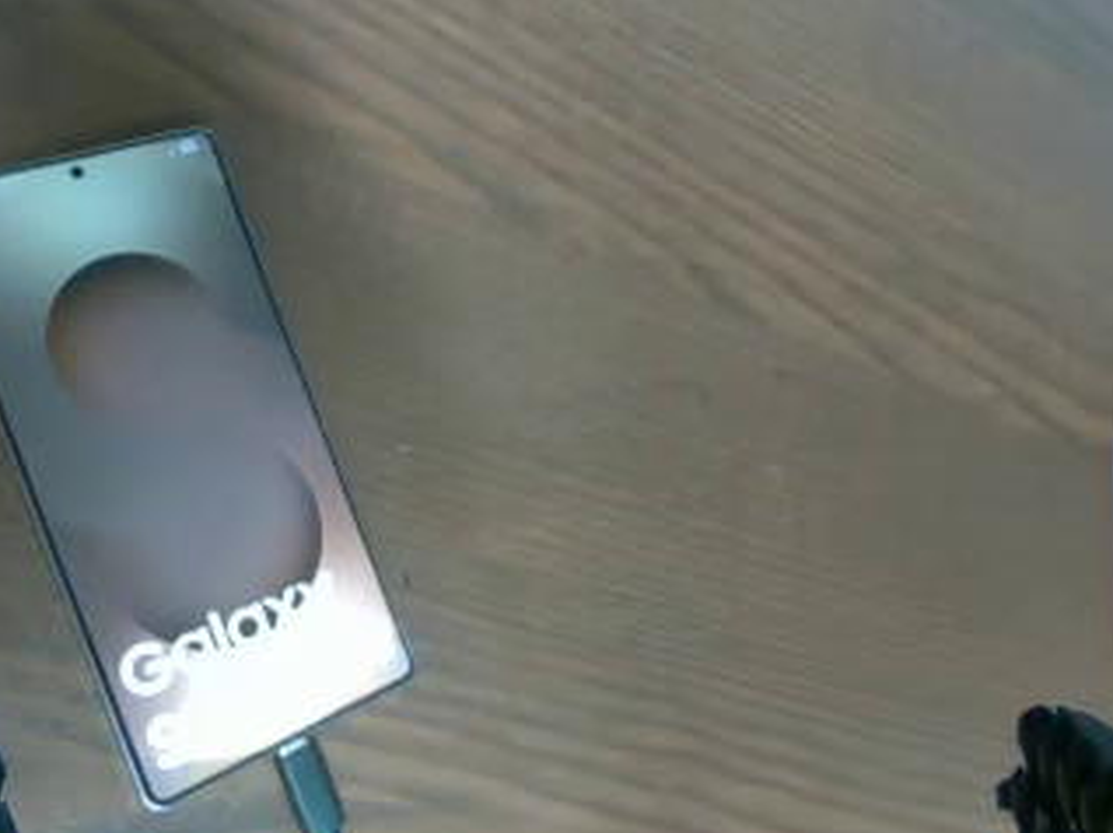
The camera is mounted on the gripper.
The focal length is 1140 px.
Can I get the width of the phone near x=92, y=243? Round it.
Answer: 7 centimeters
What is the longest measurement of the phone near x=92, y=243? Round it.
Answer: 16 centimeters
